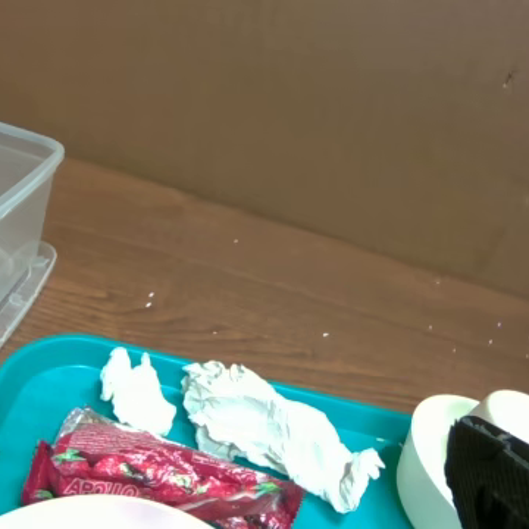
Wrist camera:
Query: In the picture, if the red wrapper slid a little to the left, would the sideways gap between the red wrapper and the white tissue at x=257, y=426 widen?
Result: yes
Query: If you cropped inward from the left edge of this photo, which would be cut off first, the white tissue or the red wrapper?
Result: the red wrapper
